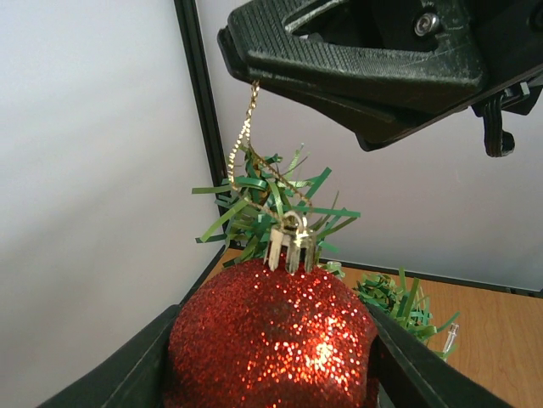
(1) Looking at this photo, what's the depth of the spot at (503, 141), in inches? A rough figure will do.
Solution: 7 inches
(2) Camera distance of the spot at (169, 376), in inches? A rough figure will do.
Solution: 3 inches
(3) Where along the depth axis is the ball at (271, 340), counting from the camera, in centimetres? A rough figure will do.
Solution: 7 centimetres
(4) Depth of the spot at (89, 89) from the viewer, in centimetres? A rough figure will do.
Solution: 48 centimetres
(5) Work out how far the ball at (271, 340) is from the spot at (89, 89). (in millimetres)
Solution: 520 millimetres
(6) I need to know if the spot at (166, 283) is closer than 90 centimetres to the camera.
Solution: Yes
